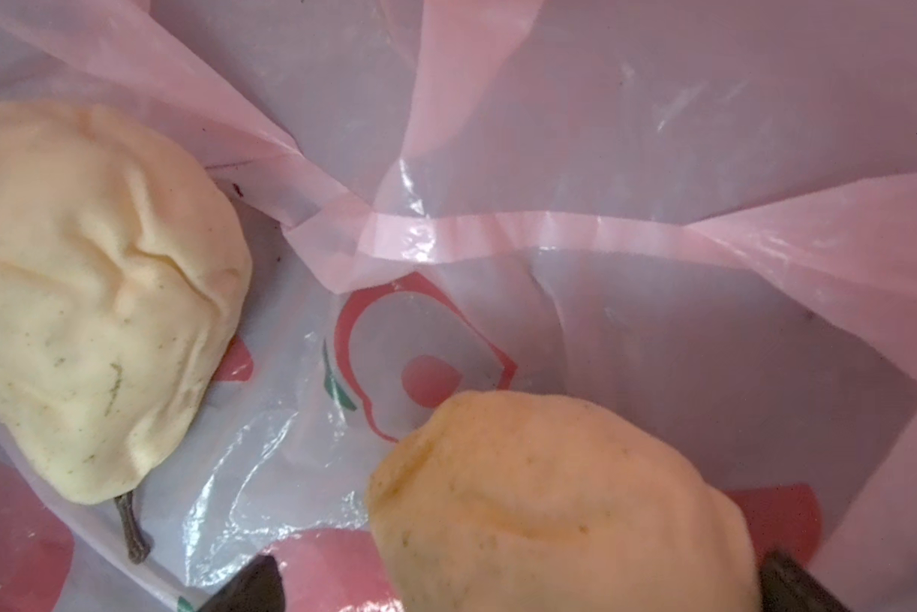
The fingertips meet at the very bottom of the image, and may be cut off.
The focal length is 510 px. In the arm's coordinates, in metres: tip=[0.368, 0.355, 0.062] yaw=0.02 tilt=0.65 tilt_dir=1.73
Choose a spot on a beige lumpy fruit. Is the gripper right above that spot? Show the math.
Beige lumpy fruit: at (567, 558)
Going straight down, the gripper lands at: (505, 589)
Error right in the picture ≈ 0.012 m
Error up in the picture ≈ 0.008 m
Picture right, in the arm's axes = (cos(yaw), sin(yaw)) = (cos(0.02), sin(0.02)) = (1.000, 0.020)
Picture up, in the arm's axes = (-sin(yaw), cos(yaw)) = (-0.020, 1.000)
Move = error right * picture right + error up * picture up = 0.012 * (1.000, 0.020) + 0.008 * (-0.020, 1.000) = (0.012, 0.008) m
New position = tip + move = (0.368, 0.355) + (0.012, 0.008) = (0.380, 0.363) m
Length of the move = sqrt(0.012^2 + 0.008^2) = 0.014 m
Lined up (within 0.02 m)? 0.014 < 0.02, so yes
